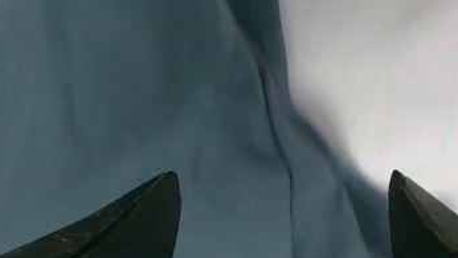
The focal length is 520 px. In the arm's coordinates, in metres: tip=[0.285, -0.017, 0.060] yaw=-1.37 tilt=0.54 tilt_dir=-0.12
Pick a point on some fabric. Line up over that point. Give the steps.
Fabric: at (97, 53)
Going straight down, the gripper lands at: (263, 125)
Gap right in the picture ~ -0.055 m
Gap up in the picture ~ 0.032 m
Picture right, in the arm's axes = (cos(yaw), sin(yaw)) = (cos(-1.37), sin(-1.37)) = (0.199, -0.980)
Picture up, in the arm's axes = (-sin(yaw), cos(yaw)) = (0.980, 0.199)
Move = gap right * picture right + gap up * picture up = -0.055 * (0.199, -0.980) + 0.032 * (0.980, 0.199) = (0.020, 0.060) m
New position = tip + move = (0.285, -0.017) + (0.020, 0.060) = (0.305, 0.043) m
Distance to move = sqrt(0.020**2 + 0.060**2) = 0.063 m
Lined up already (within 0.02 m)? 0.063 >= 0.02, so no
